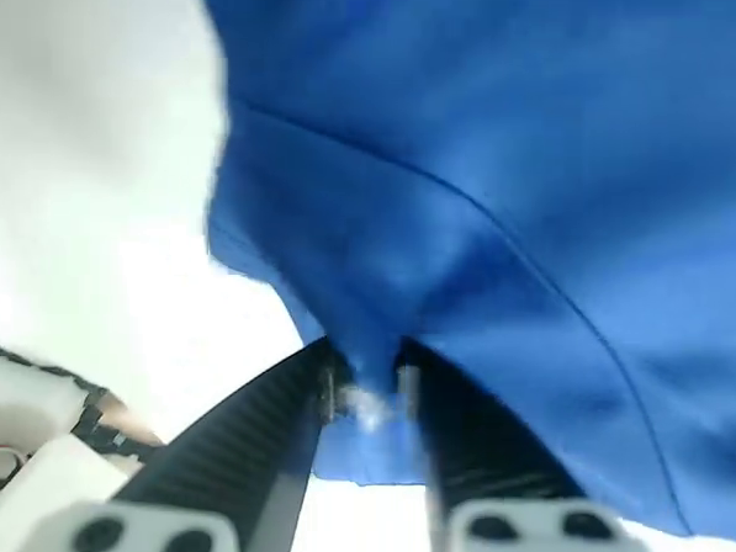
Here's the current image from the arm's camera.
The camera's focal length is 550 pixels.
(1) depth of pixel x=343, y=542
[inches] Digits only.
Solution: 8.4
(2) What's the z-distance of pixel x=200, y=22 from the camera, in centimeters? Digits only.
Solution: 10.3
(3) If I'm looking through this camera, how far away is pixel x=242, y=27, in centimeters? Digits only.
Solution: 9.9
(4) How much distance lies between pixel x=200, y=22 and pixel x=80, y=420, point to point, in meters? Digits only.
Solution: 0.171
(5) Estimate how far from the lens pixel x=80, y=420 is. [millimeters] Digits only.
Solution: 215
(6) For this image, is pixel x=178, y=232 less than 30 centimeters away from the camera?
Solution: Yep.
